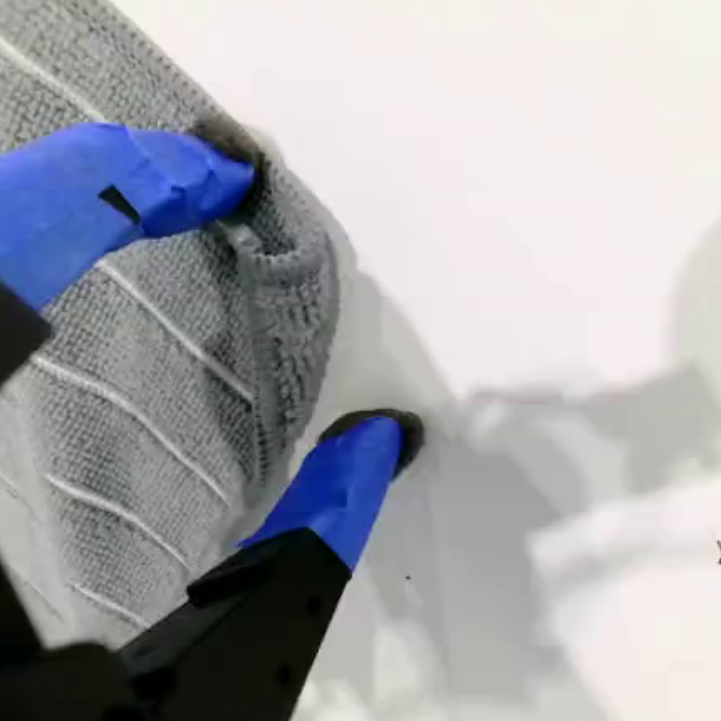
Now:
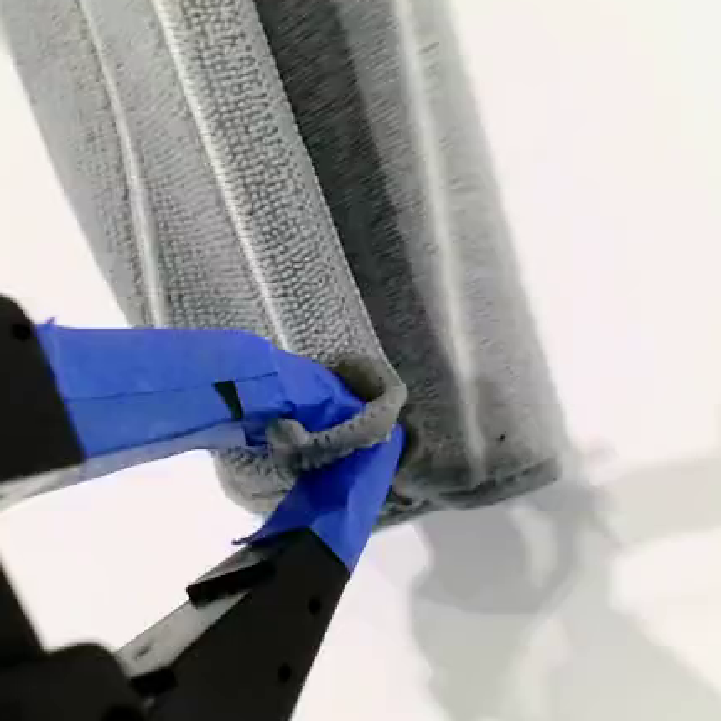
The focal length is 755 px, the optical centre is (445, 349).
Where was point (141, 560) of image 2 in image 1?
out of view
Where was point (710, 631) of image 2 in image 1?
out of view
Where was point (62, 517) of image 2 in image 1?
out of view
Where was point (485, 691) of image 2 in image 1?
out of view
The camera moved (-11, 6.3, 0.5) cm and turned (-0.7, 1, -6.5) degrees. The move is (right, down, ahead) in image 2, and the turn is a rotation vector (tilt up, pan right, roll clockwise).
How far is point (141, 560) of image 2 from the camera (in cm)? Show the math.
In image 1: out of view, so can't triangulate
Depth ~ 28.4 cm
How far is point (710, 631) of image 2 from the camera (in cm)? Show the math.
In image 1: out of view, so can't triangulate
Depth ~ 19.6 cm
